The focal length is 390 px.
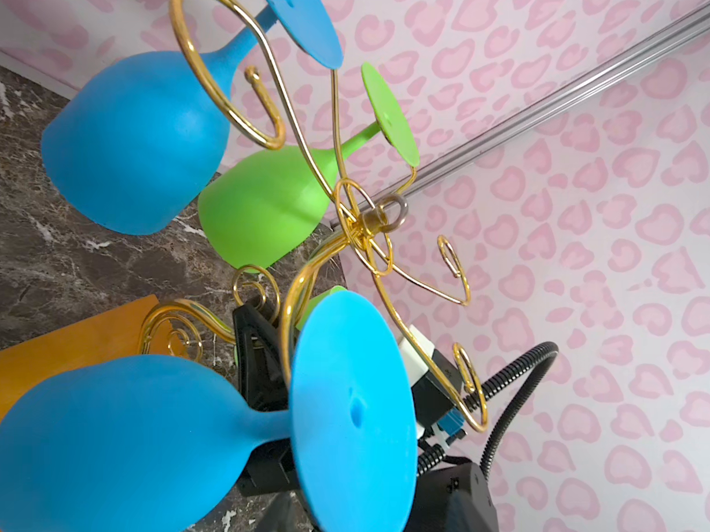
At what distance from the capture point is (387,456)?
127 millimetres

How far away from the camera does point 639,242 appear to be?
71.3 cm

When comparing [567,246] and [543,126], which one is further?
[543,126]

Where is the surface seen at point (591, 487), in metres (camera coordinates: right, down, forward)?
(0.440, 0.386, 0.683)

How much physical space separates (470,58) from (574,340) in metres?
0.523

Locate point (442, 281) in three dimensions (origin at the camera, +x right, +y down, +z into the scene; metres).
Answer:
(0.200, 0.035, 0.882)

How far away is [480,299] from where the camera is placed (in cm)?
83.6

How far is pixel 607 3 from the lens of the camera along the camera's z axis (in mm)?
639

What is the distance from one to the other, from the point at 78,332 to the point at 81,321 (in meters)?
0.010

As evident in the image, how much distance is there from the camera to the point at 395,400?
0.140 meters

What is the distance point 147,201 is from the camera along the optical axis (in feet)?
0.817

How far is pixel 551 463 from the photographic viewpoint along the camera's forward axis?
720 millimetres

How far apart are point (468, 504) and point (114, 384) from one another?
139 millimetres

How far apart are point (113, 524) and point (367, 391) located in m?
0.107

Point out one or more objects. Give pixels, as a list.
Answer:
- wine glass rack [364, 222]

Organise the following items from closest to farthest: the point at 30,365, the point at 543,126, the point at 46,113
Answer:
1. the point at 30,365
2. the point at 46,113
3. the point at 543,126

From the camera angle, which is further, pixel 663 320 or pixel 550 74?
pixel 550 74

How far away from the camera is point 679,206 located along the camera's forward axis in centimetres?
69.2
